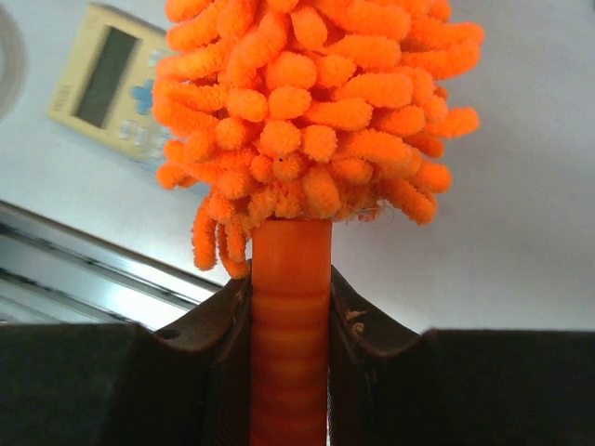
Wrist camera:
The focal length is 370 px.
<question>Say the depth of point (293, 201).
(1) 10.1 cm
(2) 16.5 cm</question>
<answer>(1) 10.1 cm</answer>
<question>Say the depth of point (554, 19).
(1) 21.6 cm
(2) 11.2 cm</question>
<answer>(1) 21.6 cm</answer>
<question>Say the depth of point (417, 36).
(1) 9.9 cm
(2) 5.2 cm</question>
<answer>(1) 9.9 cm</answer>
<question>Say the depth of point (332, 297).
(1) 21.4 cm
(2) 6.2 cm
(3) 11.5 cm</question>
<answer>(3) 11.5 cm</answer>
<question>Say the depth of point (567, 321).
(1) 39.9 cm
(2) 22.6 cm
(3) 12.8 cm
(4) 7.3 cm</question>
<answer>(2) 22.6 cm</answer>
